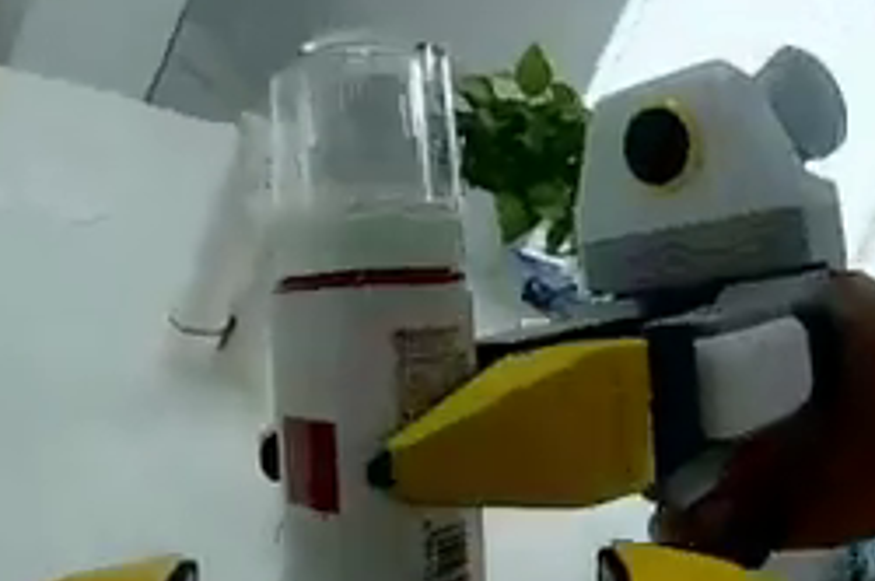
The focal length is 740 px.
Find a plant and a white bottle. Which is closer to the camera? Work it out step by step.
Plant: at (519, 124), depth ≈ 116.0 cm
White bottle: at (365, 176), depth ≈ 11.6 cm
Compare the depths: 11.6 < 116.0
Closer to the camera: white bottle
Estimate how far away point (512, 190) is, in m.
1.153
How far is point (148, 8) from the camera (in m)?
2.935
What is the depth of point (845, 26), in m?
2.148
